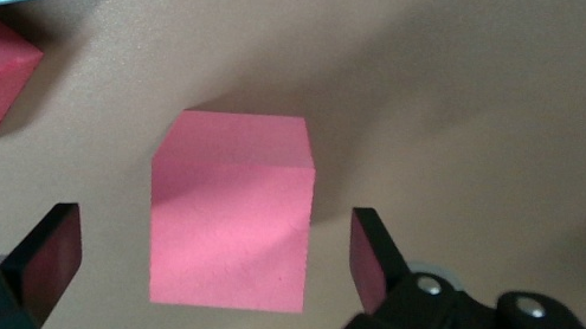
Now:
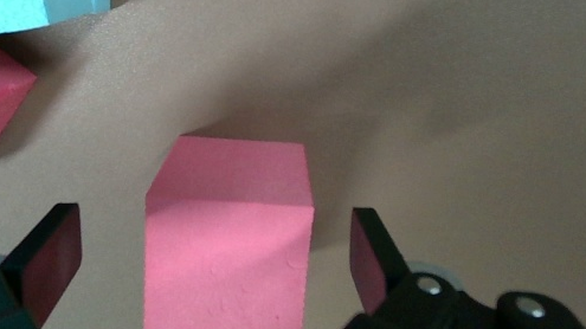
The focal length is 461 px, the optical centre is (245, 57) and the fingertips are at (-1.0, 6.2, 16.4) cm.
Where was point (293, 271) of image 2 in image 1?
[294, 232]
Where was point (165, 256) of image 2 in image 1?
[171, 219]
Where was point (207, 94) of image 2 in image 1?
[210, 68]
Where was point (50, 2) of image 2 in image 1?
out of view
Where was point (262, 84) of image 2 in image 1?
[264, 59]
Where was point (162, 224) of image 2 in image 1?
[169, 188]
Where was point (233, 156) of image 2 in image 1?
[237, 128]
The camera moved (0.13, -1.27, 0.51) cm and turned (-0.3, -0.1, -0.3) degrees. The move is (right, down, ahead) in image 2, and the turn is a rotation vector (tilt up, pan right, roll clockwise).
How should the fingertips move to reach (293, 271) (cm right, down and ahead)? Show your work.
Same point in image 1: (294, 232)
Lens distortion: small
With the camera's turn undone = (294, 232) rotated by (0.3, 0.1, 0.3) degrees = (294, 230)
Disparity in y = 230 − 271 = -41 px
Pixels from centre = 230 − 57 = 173 px
Depth = (focal length × move down − pixels from centre × move ahead) ÷ disparity = (461 × (-1.27) − 173 × 0.51) ÷ (-41) = (-585.47 − 88.23) ÷ (-41) = -673.7 ÷ (-41) = 16.4 cm
Right of the camera = (x − centre x) × depth ÷ focal length = (293 − 245) × 16.4 ÷ 461 = 1.7 cm
Down from the camera = (y − centre y) × depth ÷ focal length = (271 − 57) × 16.4 ÷ 461 = 7.6 cm
From the fingertips = (right, down, depth) − fingertips = (1.7, 7.6, 16.4) − (-1.0, 6.2, 16.4) = (2.7, 1.4, 0.0) cm
Between the fingers? maybe
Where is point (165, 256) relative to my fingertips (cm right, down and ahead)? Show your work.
Same point in image 1: (171, 219)
Lens distortion: small
With the camera's turn undone = (171, 219) rotated by (0.3, 0.1, 0.3) degrees = (171, 216)
Disparity in y = 216 − 256 = -40 px
Pixels from centre = 216 − 57 = 159 px
Depth = (focal length × move down − pixels from centre × move ahead) ÷ disparity = (461 × (-1.27) − 159 × 0.51) ÷ (-40) = (-585.47 − 81.09) ÷ (-40) = -666.56 ÷ (-40) = 16.7 cm
Right of the camera = (x − centre x) × depth ÷ focal length = (165 − 245) × 16.7 ÷ 461 = -2.9 cm
Down from the camera = (y − centre y) × depth ÷ focal length = (256 − 57) × 16.7 ÷ 461 = 7.2 cm
From the fingertips = (right, down, depth) − fingertips = (-2.9, 7.2, 16.7) − (-1.0, 6.2, 16.4) = (-1.9, 1.0, 0.3) cm
Between the fingers? yes
